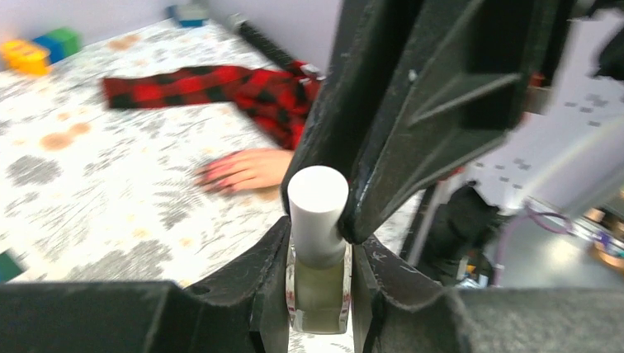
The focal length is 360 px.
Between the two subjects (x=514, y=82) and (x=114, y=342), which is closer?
(x=114, y=342)

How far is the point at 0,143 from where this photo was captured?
0.503 meters

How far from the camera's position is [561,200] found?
30.02 inches

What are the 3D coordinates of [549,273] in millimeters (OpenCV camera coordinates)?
(443, 181, 637)

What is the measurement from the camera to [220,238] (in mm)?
499

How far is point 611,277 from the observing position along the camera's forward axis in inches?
26.73

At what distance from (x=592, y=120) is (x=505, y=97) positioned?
0.393m

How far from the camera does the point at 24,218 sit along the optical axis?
0.444 metres

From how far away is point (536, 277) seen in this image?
622mm

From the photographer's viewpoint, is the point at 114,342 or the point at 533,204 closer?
the point at 114,342

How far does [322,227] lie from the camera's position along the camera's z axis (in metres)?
0.094

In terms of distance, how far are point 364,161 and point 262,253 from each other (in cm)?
3.8

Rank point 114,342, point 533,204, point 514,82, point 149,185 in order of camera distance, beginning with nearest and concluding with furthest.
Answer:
point 114,342 → point 514,82 → point 149,185 → point 533,204

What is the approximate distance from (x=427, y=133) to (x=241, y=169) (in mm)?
469

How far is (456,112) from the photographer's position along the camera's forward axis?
0.388 ft

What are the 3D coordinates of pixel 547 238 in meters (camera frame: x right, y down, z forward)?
(0.486, 0.128, 0.705)

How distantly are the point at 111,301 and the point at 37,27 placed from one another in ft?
2.595

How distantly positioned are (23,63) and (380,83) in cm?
70.3

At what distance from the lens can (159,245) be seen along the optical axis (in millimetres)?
469

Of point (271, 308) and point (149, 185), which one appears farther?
point (149, 185)

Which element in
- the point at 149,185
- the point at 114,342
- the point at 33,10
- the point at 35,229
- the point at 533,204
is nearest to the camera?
the point at 114,342

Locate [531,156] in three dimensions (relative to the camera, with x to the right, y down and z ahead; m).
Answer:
(0.285, -0.026, 0.446)
